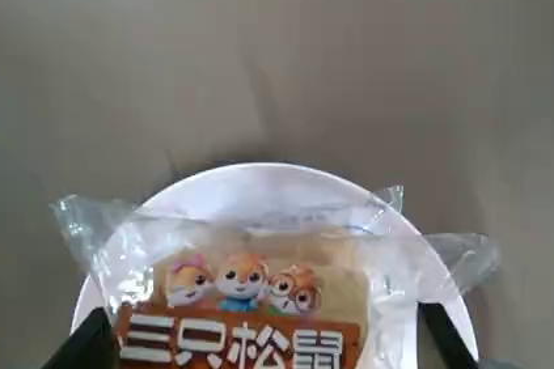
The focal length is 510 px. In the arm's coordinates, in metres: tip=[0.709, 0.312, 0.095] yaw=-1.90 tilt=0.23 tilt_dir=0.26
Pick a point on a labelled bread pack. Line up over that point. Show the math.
Labelled bread pack: pixel (242, 336)
Going straight down, the gripper lands at: (273, 308)
Gap right in the picture ~ -0.005 m
Gap up in the picture ~ -0.003 m
Picture right, in the arm's axes = (cos(yaw), sin(yaw)) = (cos(-1.90), sin(-1.90)) = (-0.323, -0.946)
Picture up, in the arm's axes = (-sin(yaw), cos(yaw)) = (0.946, -0.323)
Move = gap right * picture right + gap up * picture up = -0.005 * (-0.323, -0.946) + (-0.003) * (0.946, -0.323) = (-0.001, 0.006) m
Goal = tip + move = (0.709, 0.312) + (-0.001, 0.006) = (0.708, 0.318) m
Distance to move = sqrt((-0.001)**2 + 0.006**2) = 0.006 m
Already lined up (within 0.02 m)? 0.006 < 0.02, so yes
